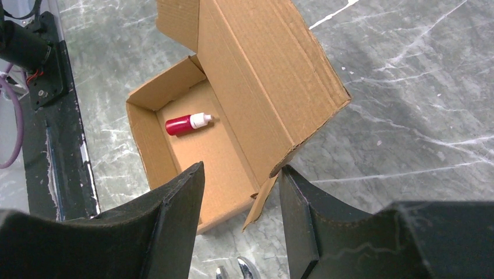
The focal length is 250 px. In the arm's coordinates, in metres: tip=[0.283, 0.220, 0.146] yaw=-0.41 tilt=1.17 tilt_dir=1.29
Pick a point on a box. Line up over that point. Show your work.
Box: at (260, 81)
Spot straight below the gripper: (266, 181)
Offset right in the image: about 0.010 m (measured in the arm's xy plane; from this camera angle, the point appears left of the landing spot)
Offset up in the image: about 0.059 m
Image right, in the arm's axes = (cos(yaw), sin(yaw)) = (cos(-0.41), sin(-0.41)) = (0.917, -0.399)
Image up, in the arm's axes = (-sin(yaw), cos(yaw)) = (0.399, 0.917)
Move = offset right * image right + offset up * image up = 0.010 * (0.917, -0.399) + 0.059 * (0.399, 0.917) = (0.033, 0.050) m
Goal = tip + move = (0.283, 0.220) + (0.033, 0.050) = (0.316, 0.270) m
Distance to move = sqrt(0.033^2 + 0.050^2) = 0.060 m
Lined up before moving (within 0.02 m)? 0.060 >= 0.02, so no
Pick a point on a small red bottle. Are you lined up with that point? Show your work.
Small red bottle: at (179, 125)
Spot straight below the gripper: (266, 181)
Offset right in the image: about -0.122 m
Offset up in the image: about 0.078 m
Image right, in the arm's axes = (cos(yaw), sin(yaw)) = (cos(-0.41), sin(-0.41)) = (0.917, -0.399)
Image up, in the arm's axes = (-sin(yaw), cos(yaw)) = (0.399, 0.917)
Move = offset right * image right + offset up * image up = -0.122 * (0.917, -0.399) + 0.078 * (0.399, 0.917) = (-0.081, 0.120) m
Goal = tip + move = (0.283, 0.220) + (-0.081, 0.120) = (0.202, 0.340) m
Distance to move = sqrt((-0.081)^2 + 0.120^2) = 0.145 m
Lined up (within 0.02 m)? 0.145 >= 0.02, so no
